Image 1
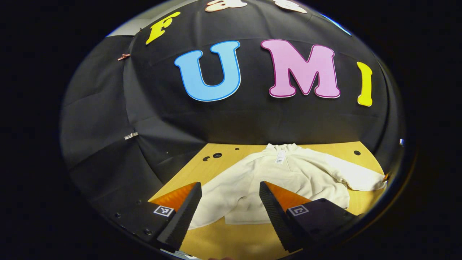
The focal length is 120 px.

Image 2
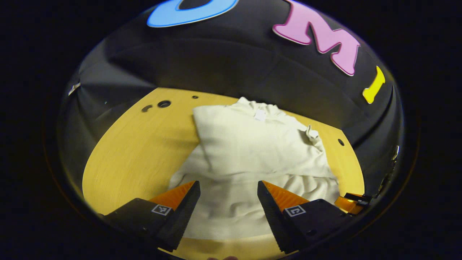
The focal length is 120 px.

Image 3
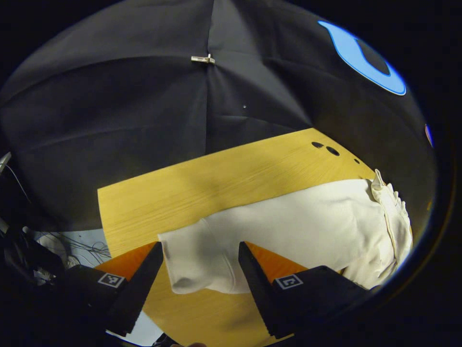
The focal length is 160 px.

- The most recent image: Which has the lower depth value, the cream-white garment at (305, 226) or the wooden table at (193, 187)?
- The cream-white garment
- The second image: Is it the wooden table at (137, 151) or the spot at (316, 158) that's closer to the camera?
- The wooden table at (137, 151)
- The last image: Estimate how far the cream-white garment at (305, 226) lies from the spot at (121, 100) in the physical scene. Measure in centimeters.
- 63.1 cm
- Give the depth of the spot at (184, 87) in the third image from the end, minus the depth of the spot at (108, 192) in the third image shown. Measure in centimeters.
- 33.1 cm
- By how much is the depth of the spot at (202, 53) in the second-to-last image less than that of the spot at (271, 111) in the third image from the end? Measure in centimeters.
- 23.5 cm
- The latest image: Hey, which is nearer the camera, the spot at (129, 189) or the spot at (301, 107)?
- The spot at (129, 189)
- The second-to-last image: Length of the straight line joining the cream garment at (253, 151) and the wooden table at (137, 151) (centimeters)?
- 30.2 cm
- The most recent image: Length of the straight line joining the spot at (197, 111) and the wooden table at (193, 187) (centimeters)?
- 44.4 cm
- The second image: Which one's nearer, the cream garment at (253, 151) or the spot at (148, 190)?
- The spot at (148, 190)
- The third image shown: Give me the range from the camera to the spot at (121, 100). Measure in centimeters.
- 37.6 cm
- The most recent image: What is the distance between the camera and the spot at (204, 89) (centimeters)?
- 50.9 cm
